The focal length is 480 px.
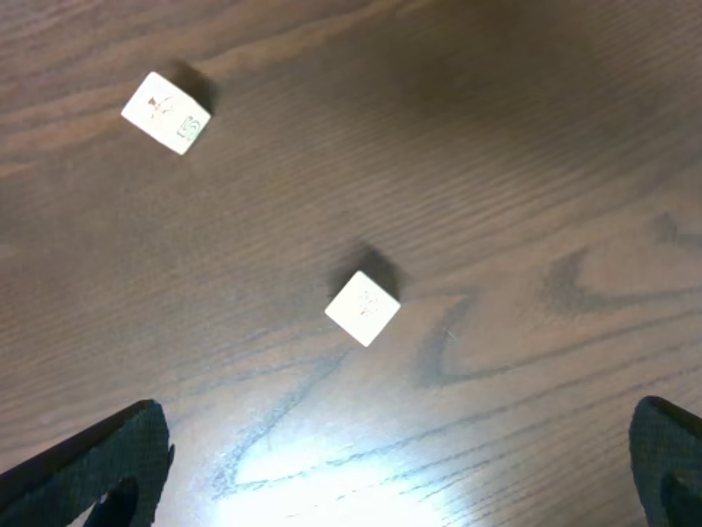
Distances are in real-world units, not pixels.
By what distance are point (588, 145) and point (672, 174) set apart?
5.6 cm

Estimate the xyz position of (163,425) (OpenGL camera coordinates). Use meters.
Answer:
(-0.038, -0.033, -0.099)

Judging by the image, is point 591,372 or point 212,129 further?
point 212,129

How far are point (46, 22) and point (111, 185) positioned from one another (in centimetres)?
11.1

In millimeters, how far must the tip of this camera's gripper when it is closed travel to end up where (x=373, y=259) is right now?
200

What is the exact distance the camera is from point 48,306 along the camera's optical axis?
0.30m

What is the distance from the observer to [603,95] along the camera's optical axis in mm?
285

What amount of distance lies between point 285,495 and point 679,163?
0.32 m

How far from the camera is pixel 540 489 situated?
27.8 centimetres

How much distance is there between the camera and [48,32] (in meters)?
0.31

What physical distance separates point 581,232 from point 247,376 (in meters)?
0.22

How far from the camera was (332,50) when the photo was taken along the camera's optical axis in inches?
11.74

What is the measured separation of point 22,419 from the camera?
0.989 feet

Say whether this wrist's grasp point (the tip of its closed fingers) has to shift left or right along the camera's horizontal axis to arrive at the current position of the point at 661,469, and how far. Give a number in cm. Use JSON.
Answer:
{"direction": "right", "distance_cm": 4.8}

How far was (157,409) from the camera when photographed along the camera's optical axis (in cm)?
9.6

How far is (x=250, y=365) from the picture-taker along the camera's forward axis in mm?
294

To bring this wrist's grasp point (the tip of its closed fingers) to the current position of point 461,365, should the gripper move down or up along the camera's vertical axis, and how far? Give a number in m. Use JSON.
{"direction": "down", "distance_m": 0.027}

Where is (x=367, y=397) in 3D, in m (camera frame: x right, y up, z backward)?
(0.011, -0.081, -0.288)

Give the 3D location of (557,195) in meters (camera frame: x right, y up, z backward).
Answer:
(0.129, 0.042, -0.284)

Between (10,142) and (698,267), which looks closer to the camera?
(698,267)

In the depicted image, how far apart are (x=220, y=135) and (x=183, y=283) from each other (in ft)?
0.31

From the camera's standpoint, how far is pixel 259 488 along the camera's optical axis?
11.43 inches

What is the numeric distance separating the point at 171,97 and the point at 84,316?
143 mm

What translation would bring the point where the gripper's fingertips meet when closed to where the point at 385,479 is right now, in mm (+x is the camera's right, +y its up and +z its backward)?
(13, -96, -190)
